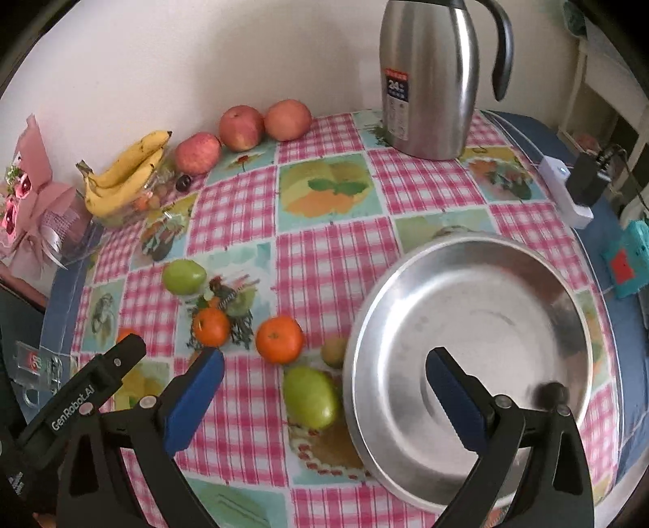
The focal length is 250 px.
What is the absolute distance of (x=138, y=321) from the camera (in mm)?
249

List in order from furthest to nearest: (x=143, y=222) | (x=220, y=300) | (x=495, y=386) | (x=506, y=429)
(x=143, y=222) → (x=220, y=300) → (x=495, y=386) → (x=506, y=429)

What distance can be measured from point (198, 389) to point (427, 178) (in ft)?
0.97

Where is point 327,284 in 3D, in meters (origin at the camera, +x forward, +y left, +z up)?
(0.227, -0.003, -0.004)

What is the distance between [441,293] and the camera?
0.662 ft

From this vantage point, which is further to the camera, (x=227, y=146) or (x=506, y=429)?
(x=227, y=146)

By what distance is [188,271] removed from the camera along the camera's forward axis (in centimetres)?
22.9

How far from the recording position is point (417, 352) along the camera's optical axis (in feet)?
0.61

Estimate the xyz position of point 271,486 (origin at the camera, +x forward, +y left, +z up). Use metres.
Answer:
(0.154, 0.044, -0.176)

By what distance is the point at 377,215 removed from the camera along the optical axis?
249mm

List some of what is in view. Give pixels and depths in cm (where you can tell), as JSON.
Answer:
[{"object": "small dark round fruit", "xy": [549, 395]}, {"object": "round table", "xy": [325, 252], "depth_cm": 24.2}, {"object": "tall brushed-steel thermos jug", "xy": [426, 77], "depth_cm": 18.3}, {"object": "basin", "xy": [399, 352], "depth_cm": 18.9}]

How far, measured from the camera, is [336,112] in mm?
362

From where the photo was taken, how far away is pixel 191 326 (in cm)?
23.3

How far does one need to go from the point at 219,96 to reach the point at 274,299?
356 millimetres

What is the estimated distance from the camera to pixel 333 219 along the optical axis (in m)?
0.26

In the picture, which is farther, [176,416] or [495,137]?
[495,137]

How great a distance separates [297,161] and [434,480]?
1.251ft

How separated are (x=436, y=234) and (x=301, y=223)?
142mm
